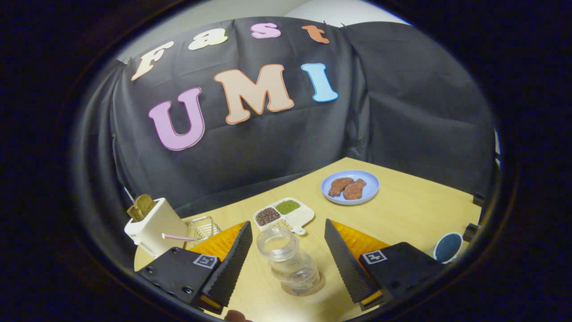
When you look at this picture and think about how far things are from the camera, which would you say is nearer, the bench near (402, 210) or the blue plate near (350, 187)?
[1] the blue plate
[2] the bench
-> 2
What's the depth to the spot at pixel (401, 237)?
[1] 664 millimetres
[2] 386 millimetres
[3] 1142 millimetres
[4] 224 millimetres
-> 4
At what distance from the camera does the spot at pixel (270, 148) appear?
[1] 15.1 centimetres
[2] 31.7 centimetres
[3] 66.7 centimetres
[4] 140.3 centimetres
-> 3
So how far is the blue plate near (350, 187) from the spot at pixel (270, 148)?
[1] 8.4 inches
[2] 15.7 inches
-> 2
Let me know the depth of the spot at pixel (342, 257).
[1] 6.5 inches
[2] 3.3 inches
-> 2
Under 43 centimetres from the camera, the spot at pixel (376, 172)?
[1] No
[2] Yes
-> 1
